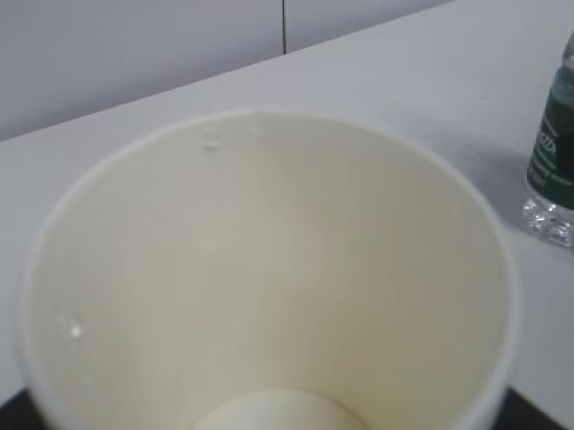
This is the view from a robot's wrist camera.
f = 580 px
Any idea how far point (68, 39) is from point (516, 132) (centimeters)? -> That's roughly 32.2 centimeters.
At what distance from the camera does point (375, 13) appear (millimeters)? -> About 573 millimeters.
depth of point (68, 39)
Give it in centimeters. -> Roughly 40.1 centimeters.
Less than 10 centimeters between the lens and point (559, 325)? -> no
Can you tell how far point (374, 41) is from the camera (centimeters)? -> Its depth is about 53.8 centimeters.
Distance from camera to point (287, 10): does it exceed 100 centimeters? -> no
